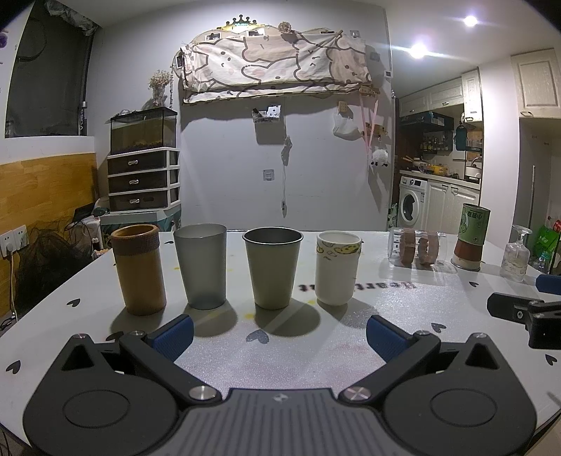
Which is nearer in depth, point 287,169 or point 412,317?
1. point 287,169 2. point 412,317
2.
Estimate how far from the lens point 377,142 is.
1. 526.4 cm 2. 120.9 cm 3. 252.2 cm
2.
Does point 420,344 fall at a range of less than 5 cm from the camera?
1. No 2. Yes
1.
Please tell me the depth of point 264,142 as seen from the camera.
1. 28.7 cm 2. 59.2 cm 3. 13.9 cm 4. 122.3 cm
4.
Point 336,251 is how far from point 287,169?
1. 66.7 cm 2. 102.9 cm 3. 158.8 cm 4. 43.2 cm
2.
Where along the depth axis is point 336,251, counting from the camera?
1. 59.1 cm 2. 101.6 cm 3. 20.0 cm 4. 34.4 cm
4.
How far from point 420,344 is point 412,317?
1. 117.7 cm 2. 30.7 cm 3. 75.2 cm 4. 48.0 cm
2.
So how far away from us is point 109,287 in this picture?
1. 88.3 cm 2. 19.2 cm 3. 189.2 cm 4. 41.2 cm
4.
